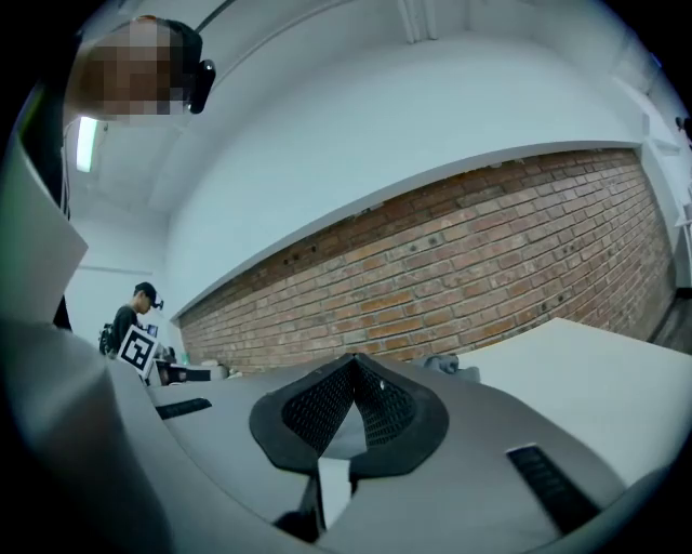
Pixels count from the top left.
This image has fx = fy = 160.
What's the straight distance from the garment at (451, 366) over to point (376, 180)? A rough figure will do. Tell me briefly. ~0.67 meters
